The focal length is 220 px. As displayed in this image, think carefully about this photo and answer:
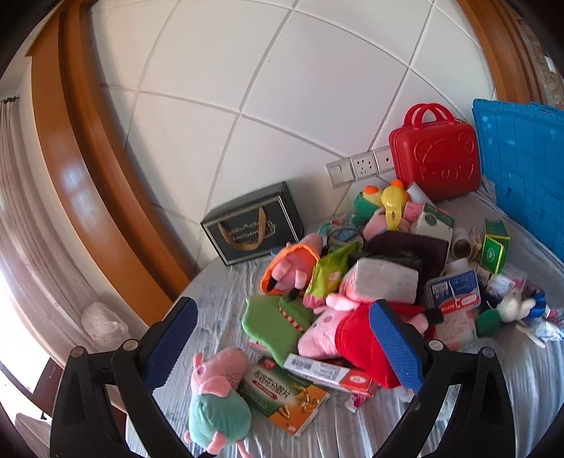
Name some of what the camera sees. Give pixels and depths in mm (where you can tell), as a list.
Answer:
- black gift box [253,226]: 632 mm
- blue crate [521,183]
- small pig plush [218,398]: 240 mm
- wrapped grey pack [384,278]: 242 mm
- wrinkled grey cloth [218,282]: 660 mm
- green plush [275,313]: 354 mm

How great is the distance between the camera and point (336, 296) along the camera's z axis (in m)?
0.282

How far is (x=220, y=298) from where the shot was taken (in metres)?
0.582

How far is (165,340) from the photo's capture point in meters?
0.075

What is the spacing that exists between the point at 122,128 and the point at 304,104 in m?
0.672

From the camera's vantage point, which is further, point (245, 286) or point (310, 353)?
point (245, 286)

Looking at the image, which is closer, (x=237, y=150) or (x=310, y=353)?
(x=310, y=353)

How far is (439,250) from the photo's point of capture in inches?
10.02

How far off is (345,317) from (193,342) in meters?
0.392

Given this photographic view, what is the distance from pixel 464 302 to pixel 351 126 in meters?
0.577

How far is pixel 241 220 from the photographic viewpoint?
24.68 inches

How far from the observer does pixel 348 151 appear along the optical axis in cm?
62.4

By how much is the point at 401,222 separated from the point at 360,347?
26.1 cm

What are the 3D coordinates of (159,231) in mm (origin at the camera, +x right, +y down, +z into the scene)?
(-453, -28, 711)

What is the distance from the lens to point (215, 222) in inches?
25.09

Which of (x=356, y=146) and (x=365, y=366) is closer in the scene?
(x=365, y=366)

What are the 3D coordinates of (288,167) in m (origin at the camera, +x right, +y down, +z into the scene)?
(0.022, -0.228, 0.663)

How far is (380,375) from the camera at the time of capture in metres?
0.184
